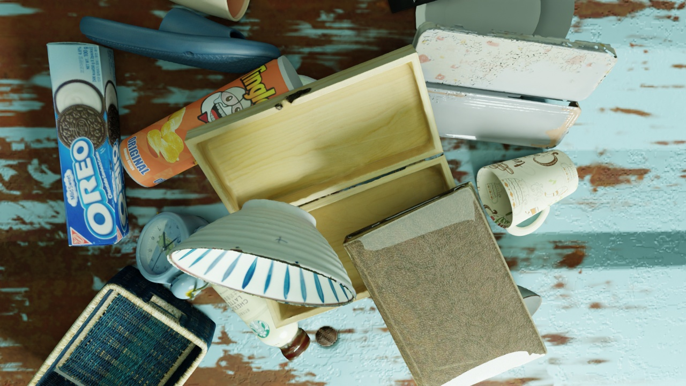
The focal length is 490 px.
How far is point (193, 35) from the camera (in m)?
0.50
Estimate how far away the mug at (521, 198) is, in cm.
62.0
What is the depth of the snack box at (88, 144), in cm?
56.6
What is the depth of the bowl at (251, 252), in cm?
47.2
